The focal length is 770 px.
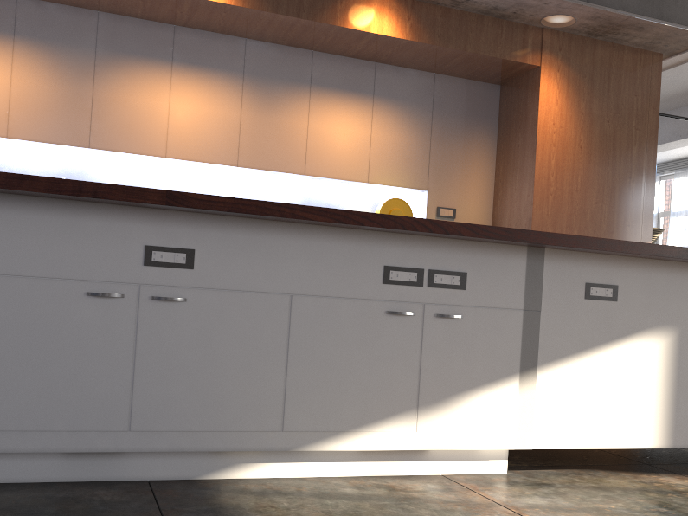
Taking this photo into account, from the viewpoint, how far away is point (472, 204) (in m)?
5.96

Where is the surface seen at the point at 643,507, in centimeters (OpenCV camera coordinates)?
(104, 86, 259)

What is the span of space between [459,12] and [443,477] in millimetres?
3559

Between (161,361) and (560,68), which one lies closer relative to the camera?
(161,361)

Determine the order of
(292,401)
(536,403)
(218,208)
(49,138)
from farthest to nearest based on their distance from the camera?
(49,138) > (536,403) > (292,401) > (218,208)

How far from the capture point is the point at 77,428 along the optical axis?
2444 millimetres

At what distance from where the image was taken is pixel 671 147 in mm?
12226

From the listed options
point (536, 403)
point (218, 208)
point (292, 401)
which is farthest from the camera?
point (536, 403)

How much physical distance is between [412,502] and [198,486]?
27.9 inches

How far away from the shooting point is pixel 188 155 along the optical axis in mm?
5242

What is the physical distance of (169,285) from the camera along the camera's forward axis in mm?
2558

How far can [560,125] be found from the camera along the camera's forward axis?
5591 mm

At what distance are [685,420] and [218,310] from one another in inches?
82.1

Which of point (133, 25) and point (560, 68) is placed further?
point (560, 68)

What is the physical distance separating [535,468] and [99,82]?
12.0 ft

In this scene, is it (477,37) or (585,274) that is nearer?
(585,274)

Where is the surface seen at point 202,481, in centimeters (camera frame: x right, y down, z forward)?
(-48, 76, 259)

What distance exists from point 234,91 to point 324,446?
3286 millimetres

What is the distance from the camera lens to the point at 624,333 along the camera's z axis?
3171mm

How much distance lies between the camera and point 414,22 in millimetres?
5240

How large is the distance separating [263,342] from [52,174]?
313cm

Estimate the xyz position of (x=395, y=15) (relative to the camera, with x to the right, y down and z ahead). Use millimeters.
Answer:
(346, -1618, 5196)

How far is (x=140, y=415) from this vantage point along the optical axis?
8.23 feet
